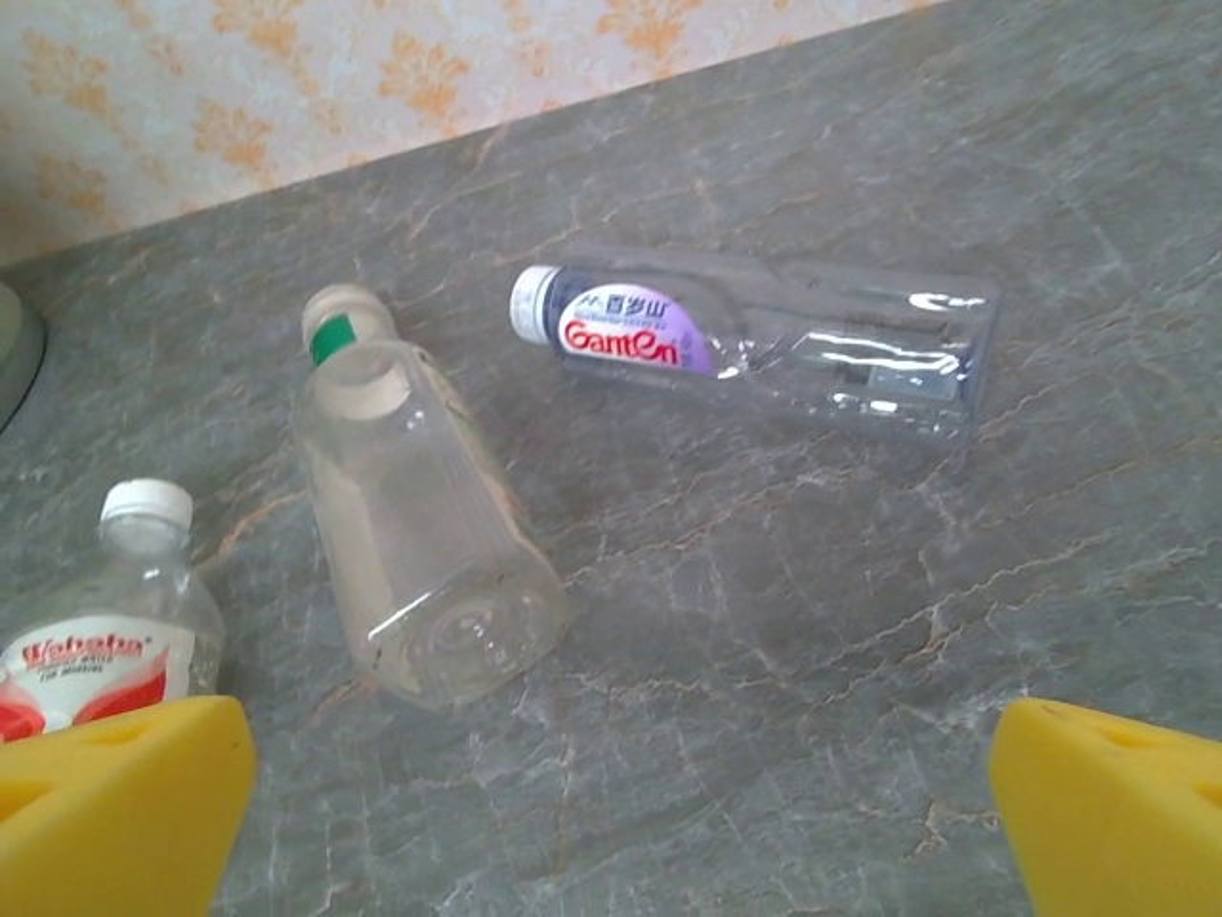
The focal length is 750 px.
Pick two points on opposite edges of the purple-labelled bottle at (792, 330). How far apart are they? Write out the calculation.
True span: about 17.7 cm
Endpoints: (518, 279), (982, 366)
Span in the image = sqrt((982 - 518)^2 + (366 - 279)^2) = 472 px
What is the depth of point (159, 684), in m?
0.250
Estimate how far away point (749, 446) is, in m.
0.282
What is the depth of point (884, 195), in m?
0.332
